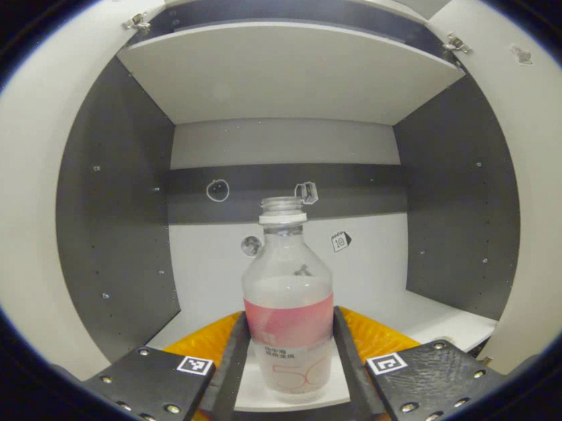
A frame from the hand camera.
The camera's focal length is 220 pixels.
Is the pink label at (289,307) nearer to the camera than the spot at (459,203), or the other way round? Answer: the pink label at (289,307)
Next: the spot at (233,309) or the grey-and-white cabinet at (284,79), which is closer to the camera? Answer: the grey-and-white cabinet at (284,79)
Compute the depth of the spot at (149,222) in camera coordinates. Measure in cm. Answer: ~30.8 centimetres
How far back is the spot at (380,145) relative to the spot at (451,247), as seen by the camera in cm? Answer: ~14.7 centimetres
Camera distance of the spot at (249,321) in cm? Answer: ~13.1 centimetres
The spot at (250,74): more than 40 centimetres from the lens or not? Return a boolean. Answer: false
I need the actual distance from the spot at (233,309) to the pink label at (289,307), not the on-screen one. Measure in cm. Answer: ~34.7 centimetres
